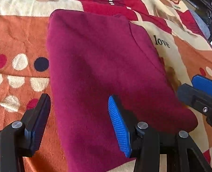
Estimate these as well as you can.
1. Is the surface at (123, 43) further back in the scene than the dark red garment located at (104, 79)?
Yes
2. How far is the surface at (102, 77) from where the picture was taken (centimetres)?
18.5 centimetres
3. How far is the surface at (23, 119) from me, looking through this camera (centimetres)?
7.8 centimetres
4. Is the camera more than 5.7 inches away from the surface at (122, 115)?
No
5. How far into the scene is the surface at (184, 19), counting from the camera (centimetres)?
56.5 centimetres
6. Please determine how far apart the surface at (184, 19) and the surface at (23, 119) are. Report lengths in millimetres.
730 millimetres
